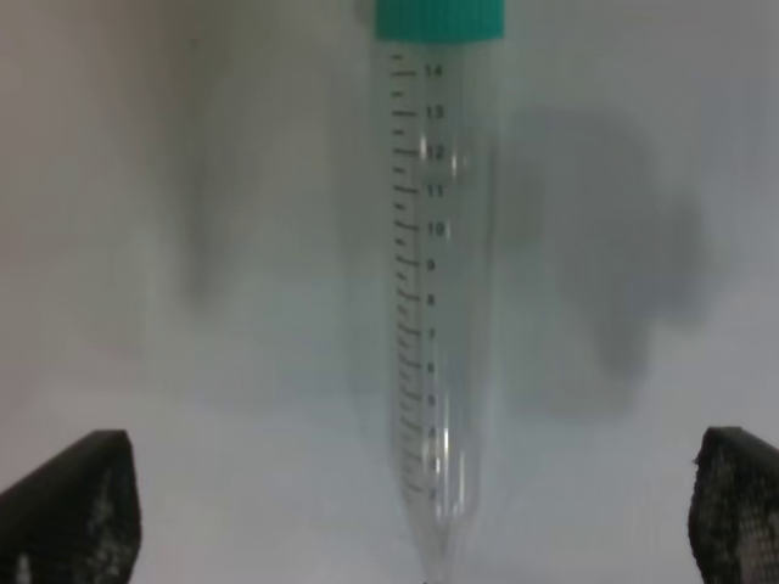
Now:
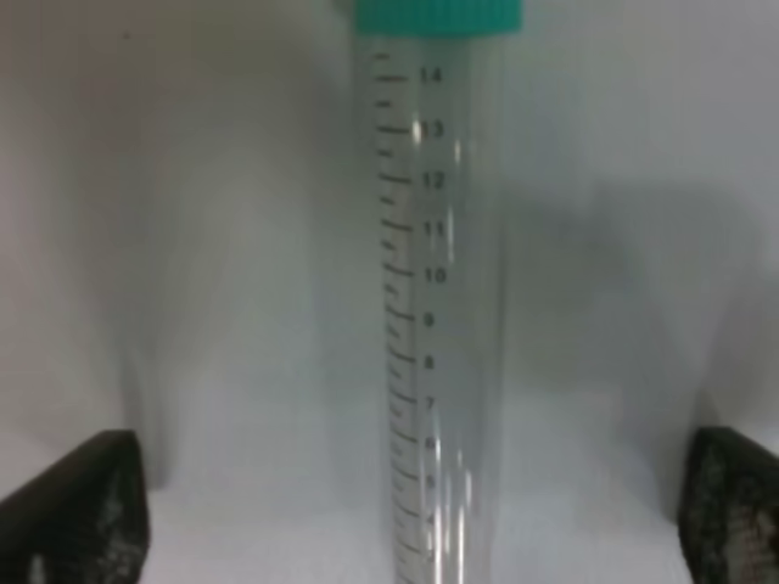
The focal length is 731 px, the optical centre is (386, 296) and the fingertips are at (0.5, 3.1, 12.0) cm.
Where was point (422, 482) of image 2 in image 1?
[424, 401]
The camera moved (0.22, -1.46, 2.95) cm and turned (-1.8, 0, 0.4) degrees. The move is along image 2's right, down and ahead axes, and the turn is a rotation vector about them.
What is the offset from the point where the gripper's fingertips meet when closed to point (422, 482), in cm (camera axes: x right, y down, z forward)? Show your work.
Same point in image 1: (424, 401)
Lens distortion: small
Corrected for the turn = (424, 401) rotated by (1.8, 0, -0.4) degrees = (424, 377)
Disparity in y = 377 − 482 = -105 px
Pixels from centre = 377 − 296 = 81 px
Depth = (focal length × move down − pixels from centre × move ahead) / disparity = (731 × (-1.46) − 81 × 2.95) / (-105) = (-1067.26 − 238.95) / (-105) = -1306.21 / (-105) = 12.4 cm
Right of the camera = (x − centre x) × depth / focal length = (422 − 386) × 12.4 / 731 = 0.6 cm
Down from the camera = (y − centre y) × depth / focal length = (482 − 296) × 12.4 / 731 = 3.2 cm
Offset = (right, down, depth) − fingertips = (0.6, 3.2, 12.4) − (0.5, 3.1, 12.0) = (0.1, 0.1, 0.4) cm
Between the fingers? yes
